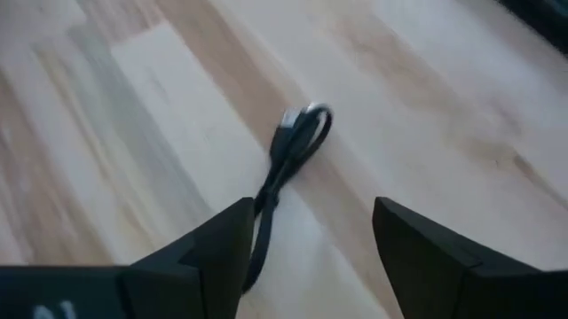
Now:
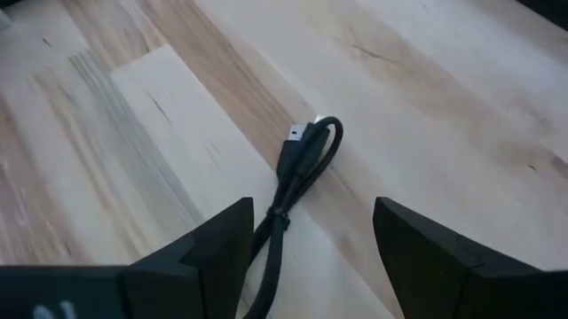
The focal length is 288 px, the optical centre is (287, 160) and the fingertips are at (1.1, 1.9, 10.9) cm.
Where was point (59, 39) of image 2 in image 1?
[57, 9]
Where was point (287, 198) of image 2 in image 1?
[279, 179]
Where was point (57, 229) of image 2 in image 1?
[59, 197]
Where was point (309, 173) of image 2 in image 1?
[300, 156]
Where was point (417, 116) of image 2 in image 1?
[402, 110]
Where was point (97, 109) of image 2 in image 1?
[96, 82]
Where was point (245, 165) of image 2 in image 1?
[239, 145]
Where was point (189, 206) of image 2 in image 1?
[185, 178]
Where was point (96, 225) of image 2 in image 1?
[97, 195]
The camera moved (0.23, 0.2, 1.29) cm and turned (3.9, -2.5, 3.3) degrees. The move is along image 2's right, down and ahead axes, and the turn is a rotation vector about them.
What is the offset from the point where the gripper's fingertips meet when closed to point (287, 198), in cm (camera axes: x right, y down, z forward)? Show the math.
In image 1: (279, 179)
Lens distortion: small
Corrected for the turn = (279, 179) rotated by (-3.9, 2.5, -3.3) degrees = (293, 199)
Disparity in x = 293 - 287 = 6 px, too small to triangulate
Depth: about 14.5 cm
Right of the camera = (x - centre x) * depth / focal length = (287 - 287) * 14.5 / 288 = 0.0 cm
Down from the camera = (y - centre y) * depth / focal length = (198 - 160) * 14.5 / 288 = 1.9 cm
Offset = (right, down, depth) - fingertips = (0.0, 1.9, 14.5) - (1.1, 1.9, 10.9) = (-1.1, 0.0, 3.6) cm
Would closing now pinch that exact spot? no
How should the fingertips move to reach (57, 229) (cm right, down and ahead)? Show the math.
In image 1: (59, 197)
Lens distortion: small
Corrected for the turn = (59, 197) rotated by (-3.9, 2.5, -3.3) degrees = (79, 228)
Disparity in x = 79 - 57 = 22 px
Pixels from centre = 79 - 287 = -208 px
Depth = (focal length * move right - pixels from centre * move ahead) / disparity = (288 * 0.23 - (-208) * 1.29) / 22 = (66.24 - (-268.32)) / 22 = 334.56 / 22 = 15.2 cm
Right of the camera: about -12.4 cm
Down from the camera: about 3.7 cm
Offset = (right, down, depth) - fingertips = (-12.4, 3.7, 15.2) - (1.1, 1.9, 10.9) = (-13.5, 1.8, 4.3) cm
Would closing now pinch that exact spot? no
